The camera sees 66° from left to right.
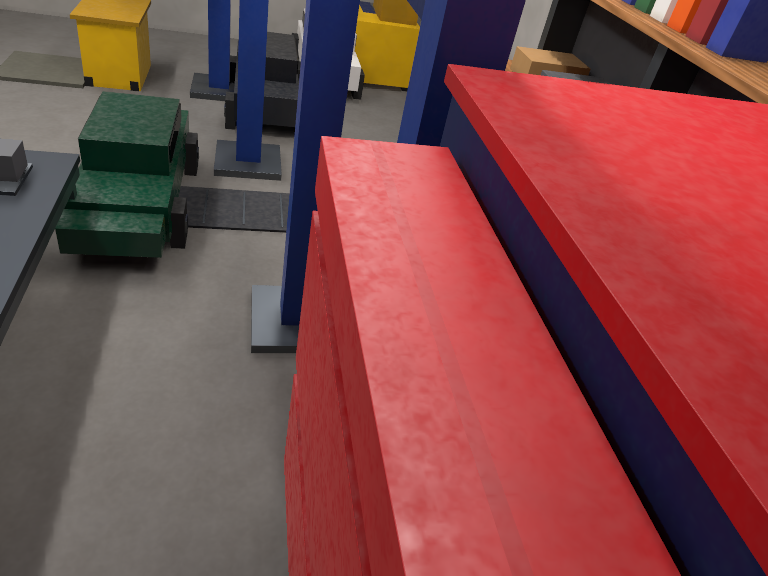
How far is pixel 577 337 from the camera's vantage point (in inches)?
46.68

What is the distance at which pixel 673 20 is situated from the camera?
3.100 m

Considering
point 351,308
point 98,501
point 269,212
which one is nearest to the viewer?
point 351,308

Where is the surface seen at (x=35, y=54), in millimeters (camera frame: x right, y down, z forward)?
(-4556, -3052, 7739)

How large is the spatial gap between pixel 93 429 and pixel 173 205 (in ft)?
6.881

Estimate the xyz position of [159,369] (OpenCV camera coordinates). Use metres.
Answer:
(-1.544, 0.560, 4.071)

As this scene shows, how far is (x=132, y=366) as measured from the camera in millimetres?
4051

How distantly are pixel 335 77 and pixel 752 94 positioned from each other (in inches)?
81.35

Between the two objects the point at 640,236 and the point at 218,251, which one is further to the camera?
the point at 218,251

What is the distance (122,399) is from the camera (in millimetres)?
3826

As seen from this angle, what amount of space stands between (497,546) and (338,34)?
3002 mm

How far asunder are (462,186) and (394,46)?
774.4 centimetres

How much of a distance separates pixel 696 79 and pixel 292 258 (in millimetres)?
2805

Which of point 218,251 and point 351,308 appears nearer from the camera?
point 351,308

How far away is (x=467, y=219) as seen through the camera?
1520 mm

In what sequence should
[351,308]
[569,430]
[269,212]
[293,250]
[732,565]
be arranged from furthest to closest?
1. [269,212]
2. [293,250]
3. [351,308]
4. [569,430]
5. [732,565]

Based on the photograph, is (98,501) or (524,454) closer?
(524,454)

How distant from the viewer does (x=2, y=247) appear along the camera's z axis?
11.459 ft

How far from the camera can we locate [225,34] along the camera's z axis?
7.429 m

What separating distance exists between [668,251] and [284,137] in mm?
6528

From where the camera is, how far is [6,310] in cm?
316.2

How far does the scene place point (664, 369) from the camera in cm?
89.8

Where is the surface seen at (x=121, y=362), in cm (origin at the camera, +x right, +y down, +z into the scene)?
(-180.1, 51.1, 406.2)
